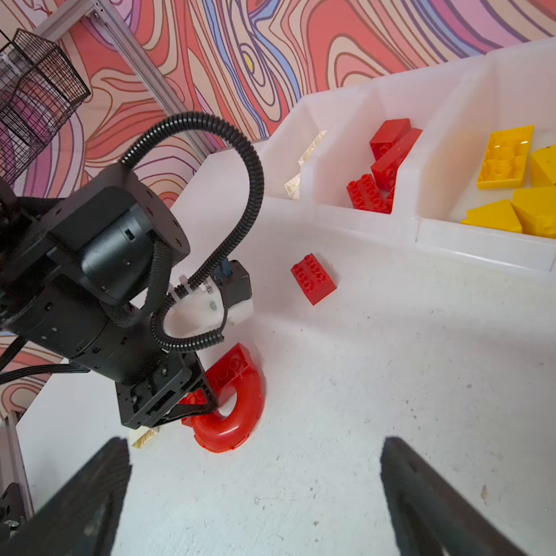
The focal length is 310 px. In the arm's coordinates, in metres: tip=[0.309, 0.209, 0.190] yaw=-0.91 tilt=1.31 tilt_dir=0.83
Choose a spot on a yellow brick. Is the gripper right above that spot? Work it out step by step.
Yellow brick: at (504, 163)
Where the gripper would land: (399, 545)
Error right in the image ≈ 0.179 m
Error up in the image ≈ 0.237 m
Image right, in the arm's axes = (cos(yaw), sin(yaw)) = (cos(-0.91), sin(-0.91)) = (0.614, -0.790)
Image up, in the arm's axes = (-sin(yaw), cos(yaw)) = (0.790, 0.614)
Move = error right * image right + error up * image up = 0.179 * (0.614, -0.790) + 0.237 * (0.790, 0.614) = (0.297, 0.004) m
Goal = tip + move = (0.309, 0.209) + (0.297, 0.004) = (0.606, 0.213) m
Length of the move = sqrt(0.297^2 + 0.004^2) = 0.297 m
Lined up (within 0.02 m)? 0.297 >= 0.02, so no
